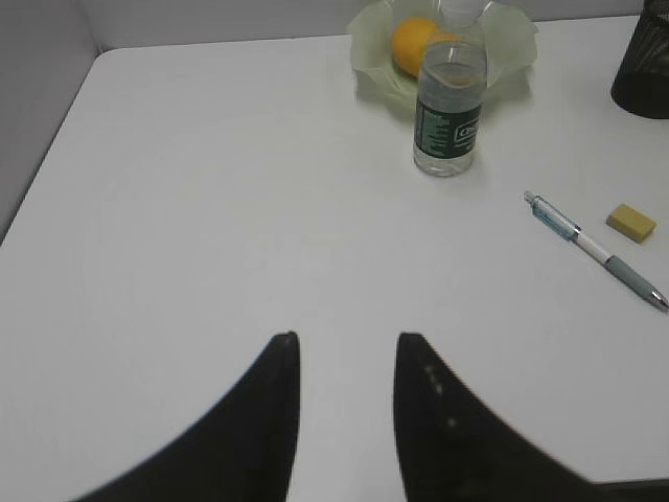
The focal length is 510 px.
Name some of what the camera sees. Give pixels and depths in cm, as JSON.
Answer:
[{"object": "small yellow eraser block", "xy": [631, 223], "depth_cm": 44.0}, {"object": "blue-and-grey click pen", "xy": [597, 251], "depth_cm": 42.5}]

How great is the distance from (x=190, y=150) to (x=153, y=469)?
0.512 meters

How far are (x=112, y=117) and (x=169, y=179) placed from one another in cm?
13.8

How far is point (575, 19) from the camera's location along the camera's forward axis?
0.690m

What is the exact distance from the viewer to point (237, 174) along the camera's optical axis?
1.708ft

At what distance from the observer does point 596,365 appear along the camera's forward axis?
1.209ft

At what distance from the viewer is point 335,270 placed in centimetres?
43.5

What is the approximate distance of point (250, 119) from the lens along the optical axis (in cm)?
58.0

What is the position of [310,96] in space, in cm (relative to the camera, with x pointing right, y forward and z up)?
(-2.8, 60.4, 16.0)

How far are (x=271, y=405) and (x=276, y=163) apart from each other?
45.7 cm

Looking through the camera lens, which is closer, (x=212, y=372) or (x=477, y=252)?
(x=212, y=372)

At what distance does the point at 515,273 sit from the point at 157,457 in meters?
0.393

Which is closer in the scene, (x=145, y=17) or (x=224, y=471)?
(x=224, y=471)

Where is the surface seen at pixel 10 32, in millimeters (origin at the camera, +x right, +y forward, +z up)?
(-316, 506, 195)

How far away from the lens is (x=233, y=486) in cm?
6.3

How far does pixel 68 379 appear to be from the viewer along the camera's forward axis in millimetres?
381

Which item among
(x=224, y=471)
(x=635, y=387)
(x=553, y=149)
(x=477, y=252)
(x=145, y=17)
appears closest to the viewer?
(x=224, y=471)

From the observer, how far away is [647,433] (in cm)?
33.7
